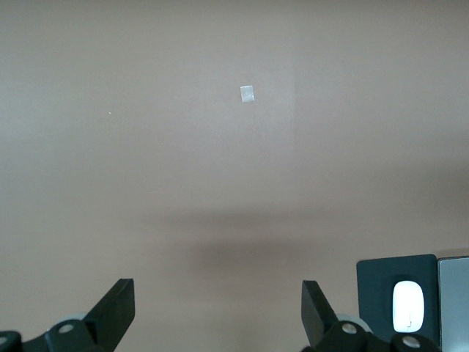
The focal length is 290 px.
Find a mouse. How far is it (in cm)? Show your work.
Location: (408, 306)
Opposite edges: (393, 306), (423, 306)
Span in pixels = 423 − 393 = 30 px
True span ≈ 5.9 cm
Distance = focal length × true span / span in pixels = 290 × 5.9 / 30 = 57.0 cm
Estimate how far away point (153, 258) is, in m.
0.603
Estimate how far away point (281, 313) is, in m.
0.604
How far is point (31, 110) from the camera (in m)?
0.577
